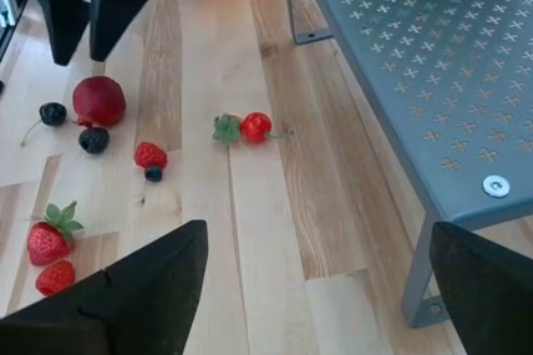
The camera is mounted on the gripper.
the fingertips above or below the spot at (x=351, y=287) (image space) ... Above.
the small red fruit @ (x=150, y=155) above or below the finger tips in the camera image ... Above.
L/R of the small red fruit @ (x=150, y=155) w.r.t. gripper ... Left.
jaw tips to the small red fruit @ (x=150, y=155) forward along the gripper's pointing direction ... 23 cm.
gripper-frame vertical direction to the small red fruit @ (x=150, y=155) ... Down.
